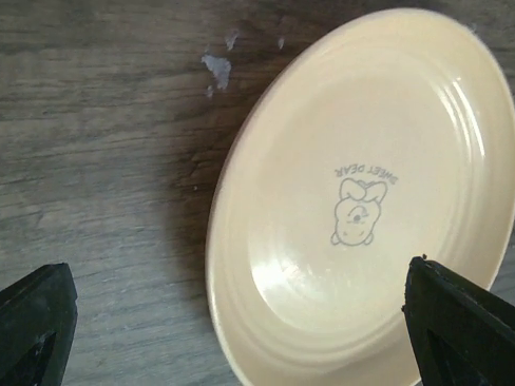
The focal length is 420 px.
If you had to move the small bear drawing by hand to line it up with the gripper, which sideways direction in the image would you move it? left
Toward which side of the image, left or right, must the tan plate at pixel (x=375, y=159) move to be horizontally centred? left
